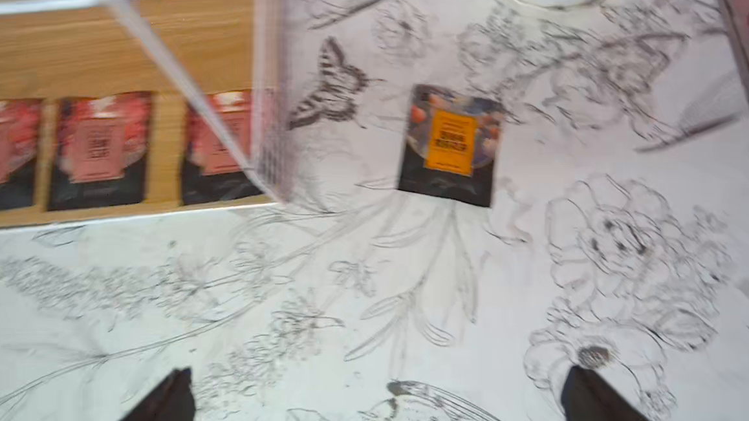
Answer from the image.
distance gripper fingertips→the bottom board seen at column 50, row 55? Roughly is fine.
44 cm
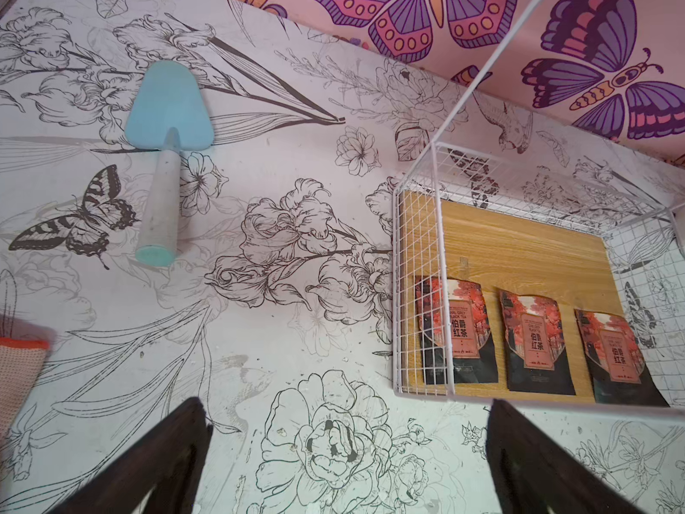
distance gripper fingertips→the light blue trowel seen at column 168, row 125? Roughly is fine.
29 cm
